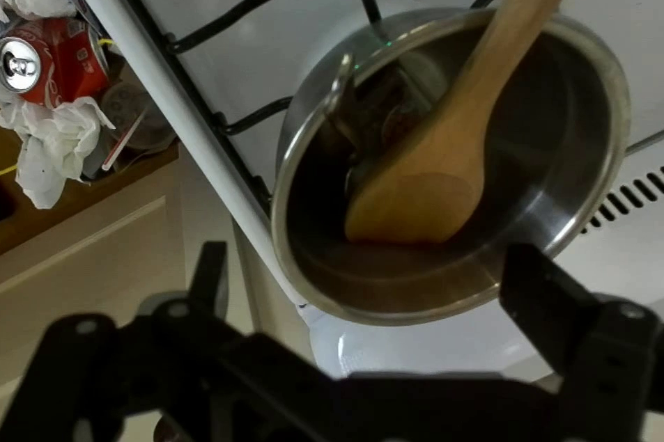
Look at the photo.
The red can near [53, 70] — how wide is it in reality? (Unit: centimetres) 10.2 cm
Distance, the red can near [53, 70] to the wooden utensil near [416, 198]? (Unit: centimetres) Around 39.1 cm.
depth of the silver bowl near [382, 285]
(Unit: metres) Around 0.291 m.
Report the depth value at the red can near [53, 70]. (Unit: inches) The red can near [53, 70] sits about 19.6 in away.
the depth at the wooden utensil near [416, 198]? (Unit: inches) Around 10.4 in.
